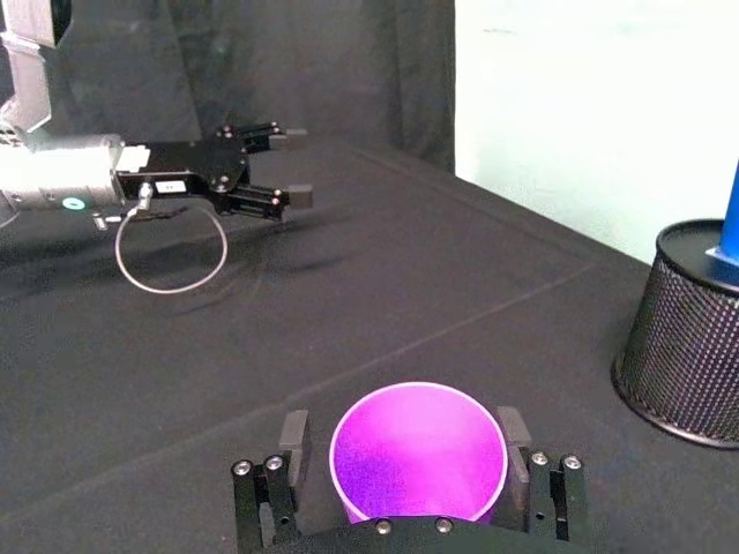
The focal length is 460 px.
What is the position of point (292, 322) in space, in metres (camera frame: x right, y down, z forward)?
(-0.061, 0.036, 0.368)

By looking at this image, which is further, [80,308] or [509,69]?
[509,69]

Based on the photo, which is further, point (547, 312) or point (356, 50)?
point (356, 50)

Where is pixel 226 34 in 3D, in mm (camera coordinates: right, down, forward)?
(-230, -396, 732)

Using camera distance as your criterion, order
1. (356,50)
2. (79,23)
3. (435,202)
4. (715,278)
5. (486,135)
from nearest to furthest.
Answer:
(715,278), (435,202), (79,23), (356,50), (486,135)

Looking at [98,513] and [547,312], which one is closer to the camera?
[98,513]

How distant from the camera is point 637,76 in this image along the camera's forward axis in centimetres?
63.4

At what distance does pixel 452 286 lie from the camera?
1.306 ft

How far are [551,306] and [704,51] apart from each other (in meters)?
0.441

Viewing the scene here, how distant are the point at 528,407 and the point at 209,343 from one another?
0.235 meters

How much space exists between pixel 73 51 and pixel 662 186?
86.4cm

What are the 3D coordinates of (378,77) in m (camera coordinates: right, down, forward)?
(0.018, -0.373, 0.846)

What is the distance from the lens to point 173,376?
0.323 m

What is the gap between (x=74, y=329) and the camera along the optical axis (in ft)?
1.249

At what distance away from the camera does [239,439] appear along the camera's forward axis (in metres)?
0.272

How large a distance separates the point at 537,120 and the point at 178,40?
62.5cm

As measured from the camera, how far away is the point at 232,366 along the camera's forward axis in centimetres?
32.8

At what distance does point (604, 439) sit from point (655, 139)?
550 mm

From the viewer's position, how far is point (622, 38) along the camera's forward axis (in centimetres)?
64.0

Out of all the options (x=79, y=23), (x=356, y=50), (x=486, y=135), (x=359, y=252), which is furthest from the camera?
(x=486, y=135)

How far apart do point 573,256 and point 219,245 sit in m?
0.360

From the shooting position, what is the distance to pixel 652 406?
0.258 m

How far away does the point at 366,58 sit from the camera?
2.693 ft
